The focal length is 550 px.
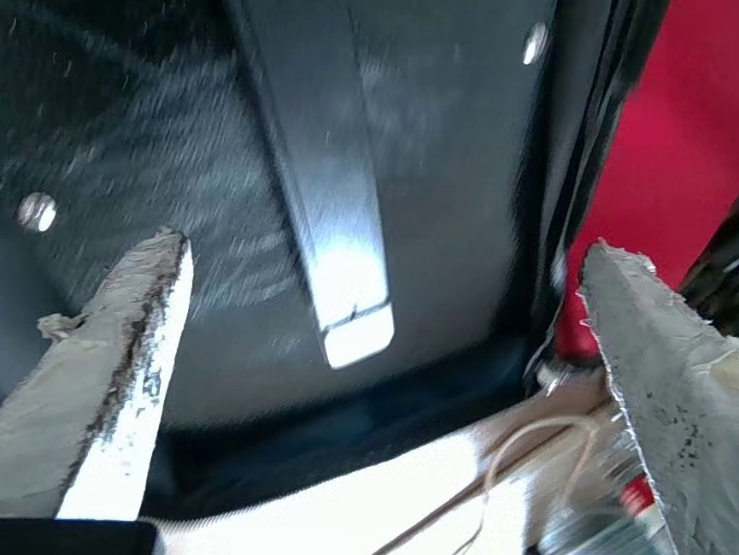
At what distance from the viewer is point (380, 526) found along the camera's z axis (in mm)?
649

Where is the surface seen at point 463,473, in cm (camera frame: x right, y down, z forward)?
(10.8, 22.7, 64.1)

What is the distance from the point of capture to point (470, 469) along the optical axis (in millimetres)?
642

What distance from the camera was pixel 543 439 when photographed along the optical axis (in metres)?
0.659

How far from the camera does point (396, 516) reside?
64.5 cm

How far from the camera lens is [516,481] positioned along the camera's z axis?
0.695 metres

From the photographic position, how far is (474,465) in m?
0.639

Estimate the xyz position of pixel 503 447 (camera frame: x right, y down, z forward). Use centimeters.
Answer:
(15.2, 19.4, 63.5)

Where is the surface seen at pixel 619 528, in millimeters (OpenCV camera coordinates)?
(411, 414, 916)

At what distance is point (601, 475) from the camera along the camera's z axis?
76.3 centimetres

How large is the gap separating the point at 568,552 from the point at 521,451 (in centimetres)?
38.8

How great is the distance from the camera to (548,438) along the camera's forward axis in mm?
660

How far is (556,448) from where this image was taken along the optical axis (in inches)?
26.72
